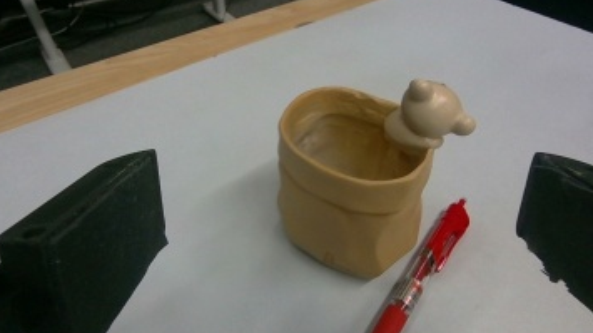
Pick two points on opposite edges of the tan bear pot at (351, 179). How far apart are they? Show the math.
Real size ≈ 9.6 cm
Edges: (331, 267), (365, 95)
Apparent size = √((365 - 331)² + (267 - 95)²) = 175 px
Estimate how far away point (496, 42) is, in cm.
42.2
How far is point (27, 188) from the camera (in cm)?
23.8
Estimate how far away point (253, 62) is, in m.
0.36
